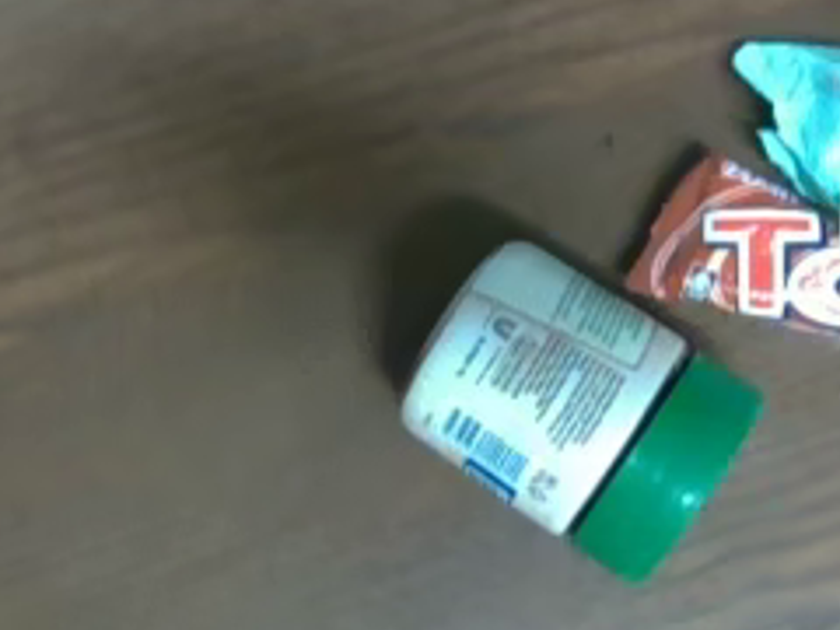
### How wide is the bottle from the gripper's point of view? Answer in millimeters.
83

### What's the camera's distance to the bottle? Answer in millimeters.
297

